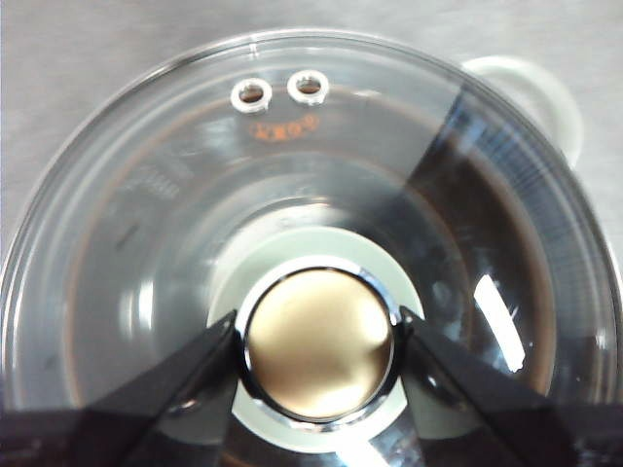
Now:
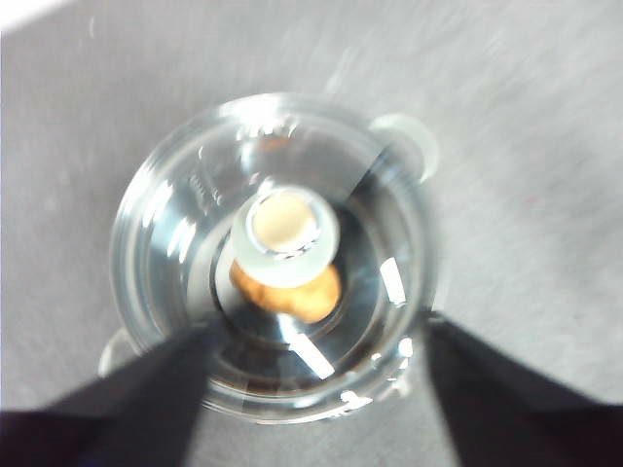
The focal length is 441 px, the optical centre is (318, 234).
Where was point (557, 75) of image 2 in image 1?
out of view
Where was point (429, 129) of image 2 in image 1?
[521, 59]
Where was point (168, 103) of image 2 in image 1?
[125, 29]
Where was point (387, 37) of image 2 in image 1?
out of view
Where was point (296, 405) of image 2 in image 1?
out of view
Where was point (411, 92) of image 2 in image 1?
[493, 0]
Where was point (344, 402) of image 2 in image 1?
out of view
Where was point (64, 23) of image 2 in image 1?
out of view
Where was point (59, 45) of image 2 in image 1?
out of view
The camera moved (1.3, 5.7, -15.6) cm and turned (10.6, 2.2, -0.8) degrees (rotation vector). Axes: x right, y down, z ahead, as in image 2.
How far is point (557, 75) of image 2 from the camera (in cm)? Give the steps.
Same point in image 1: out of view, so can't triangulate
Estimated depth ≈ 56.1 cm
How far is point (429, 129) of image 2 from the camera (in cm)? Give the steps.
Same point in image 1: (521, 59)
Lens distortion: small
With the camera's turn undone = (521, 59) rotated by (-10.6, -2.2, 0.8) degrees = (493, 152)
Shift in x = 493 − 429 = 64 px
Pixels from centre = 493 − 318 = 175 px
Depth = (focal length × move right − pixels from centre × move ahead) / shift = (441 × 1.3 − 175 × (-15.6)) / 64 = (573.3 − (-2730)) / 64 = 3303.3 / 64 = 51.6 cm
